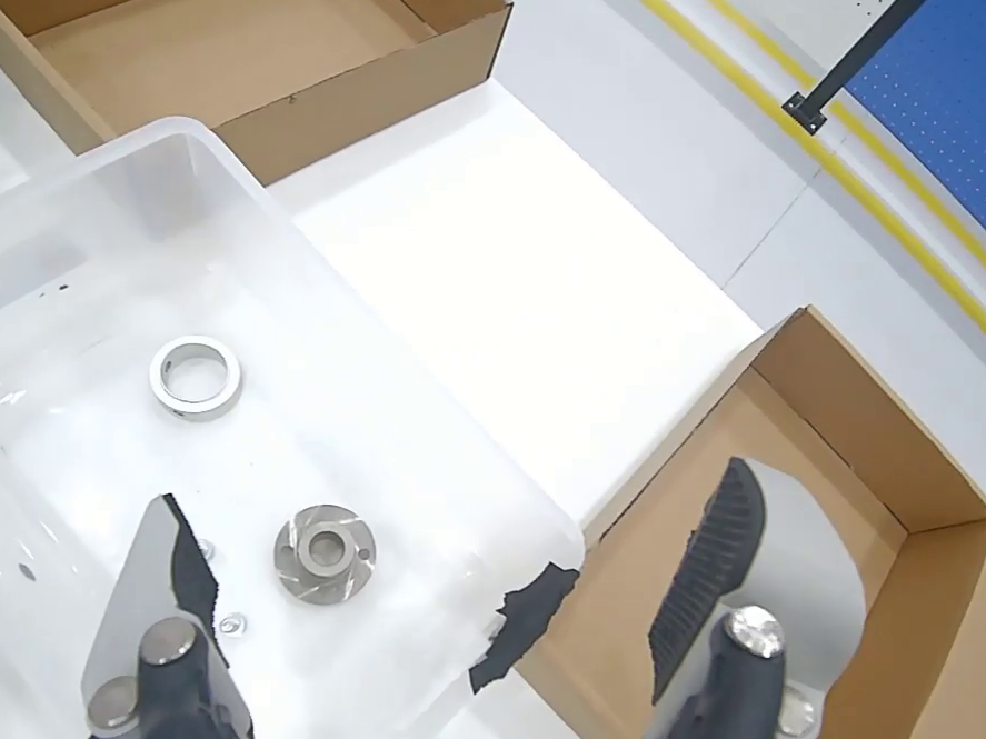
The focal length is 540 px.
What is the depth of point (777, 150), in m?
1.485
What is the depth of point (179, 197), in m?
0.298
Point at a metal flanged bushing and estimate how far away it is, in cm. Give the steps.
Pixel: (322, 548)
Opposite edges: (274, 554), (375, 554)
Apparent span = 375 − 274 = 101 px
Actual span ≈ 5.5 cm
Distance = focal length × actual span / apparent span = 540 × 5.5 / 101 = 29.4 cm
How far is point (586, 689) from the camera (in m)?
0.256
